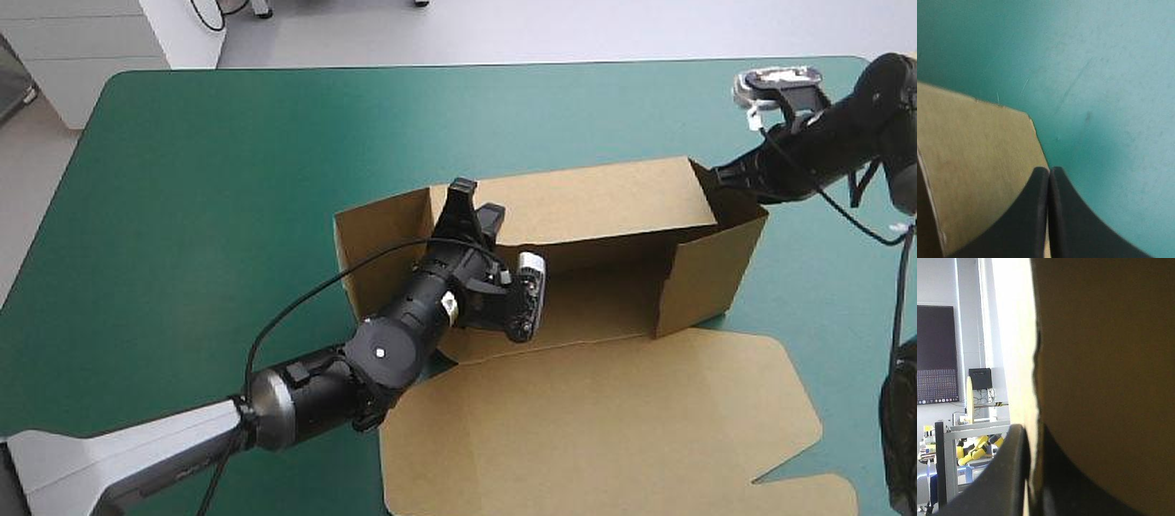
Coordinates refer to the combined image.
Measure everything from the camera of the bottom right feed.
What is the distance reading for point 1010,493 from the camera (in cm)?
6.8

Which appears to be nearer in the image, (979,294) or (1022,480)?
(1022,480)

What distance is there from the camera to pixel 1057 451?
0.092m

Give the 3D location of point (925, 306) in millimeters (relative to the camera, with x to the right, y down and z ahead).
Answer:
(-1718, -1147, 3655)

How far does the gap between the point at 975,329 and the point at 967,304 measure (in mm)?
394

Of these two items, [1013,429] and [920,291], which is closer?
[1013,429]

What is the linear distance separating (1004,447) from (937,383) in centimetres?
390.9

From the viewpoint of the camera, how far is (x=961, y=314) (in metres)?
3.837

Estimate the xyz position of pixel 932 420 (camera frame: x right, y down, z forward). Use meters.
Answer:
(-1.604, 0.475, 3.696)

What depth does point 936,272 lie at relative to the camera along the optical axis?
373.2 cm

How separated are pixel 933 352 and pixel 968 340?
52.7 centimetres

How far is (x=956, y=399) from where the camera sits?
378.6 centimetres

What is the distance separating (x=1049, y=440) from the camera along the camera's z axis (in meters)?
0.100

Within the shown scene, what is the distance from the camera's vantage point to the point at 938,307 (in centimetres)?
372.0

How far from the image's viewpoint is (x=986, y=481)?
0.244 feet

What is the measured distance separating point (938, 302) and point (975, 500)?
4.174 metres

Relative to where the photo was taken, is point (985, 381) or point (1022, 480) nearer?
point (1022, 480)
